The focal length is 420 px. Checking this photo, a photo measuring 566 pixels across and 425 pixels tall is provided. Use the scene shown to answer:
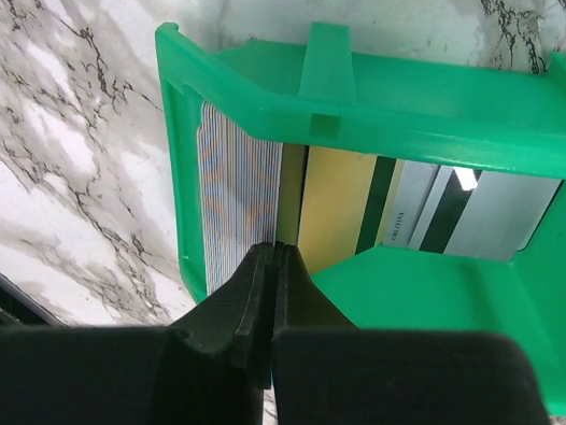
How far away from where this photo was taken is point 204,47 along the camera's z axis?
167mm

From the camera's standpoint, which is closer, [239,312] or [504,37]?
[239,312]

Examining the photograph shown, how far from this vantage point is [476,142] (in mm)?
95

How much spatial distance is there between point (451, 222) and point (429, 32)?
85 millimetres

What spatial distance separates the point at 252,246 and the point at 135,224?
117 millimetres

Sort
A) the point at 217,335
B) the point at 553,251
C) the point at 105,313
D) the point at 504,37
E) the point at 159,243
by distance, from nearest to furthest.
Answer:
the point at 217,335 < the point at 504,37 < the point at 553,251 < the point at 159,243 < the point at 105,313

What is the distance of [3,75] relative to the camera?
184 mm

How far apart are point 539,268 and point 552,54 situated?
0.300 feet

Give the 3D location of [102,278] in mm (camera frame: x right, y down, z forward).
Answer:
(-111, 40, 264)

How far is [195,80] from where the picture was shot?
120 mm

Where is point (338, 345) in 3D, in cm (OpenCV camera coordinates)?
(0.4, 1.0, 3.2)

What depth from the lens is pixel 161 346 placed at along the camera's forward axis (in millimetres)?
35

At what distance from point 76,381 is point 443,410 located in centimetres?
2.6

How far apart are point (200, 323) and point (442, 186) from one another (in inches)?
5.42

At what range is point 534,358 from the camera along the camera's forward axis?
0.553 ft

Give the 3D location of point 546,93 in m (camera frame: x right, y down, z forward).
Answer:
(0.092, -0.042, 0.142)

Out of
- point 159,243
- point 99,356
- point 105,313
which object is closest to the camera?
point 99,356

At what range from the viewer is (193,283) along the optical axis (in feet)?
0.653

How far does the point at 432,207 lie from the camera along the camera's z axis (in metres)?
0.190

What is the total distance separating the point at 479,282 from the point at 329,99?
0.139 metres

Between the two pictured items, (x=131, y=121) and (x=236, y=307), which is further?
(x=131, y=121)

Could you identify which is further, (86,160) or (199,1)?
(86,160)

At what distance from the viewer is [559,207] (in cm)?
17.6
